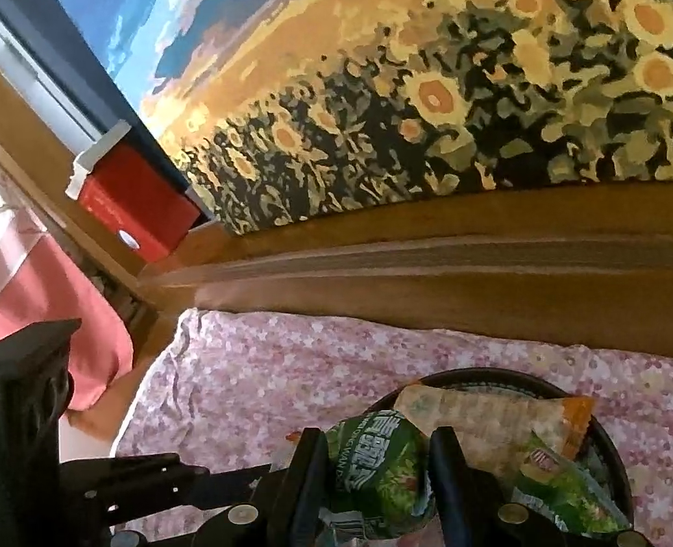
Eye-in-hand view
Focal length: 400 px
Operator: How far does the red box at pixel (133, 205) lie from the point of view of this shot?
Robot: 552 mm.
Operator: How far does the spot at (378, 43) lie from the point of view of this shot?
Robot: 167 mm.
Operator: How far does the tray at pixel (616, 470) lie from the point of view of this shot?
Robot: 120 mm.
Operator: How far does the spot at (217, 424) lie from the point of view of this shot?
Robot: 345 mm.
Operator: How far does the green snack bag at pixel (376, 474) lie from the point of view of this shot?
Robot: 100 mm.
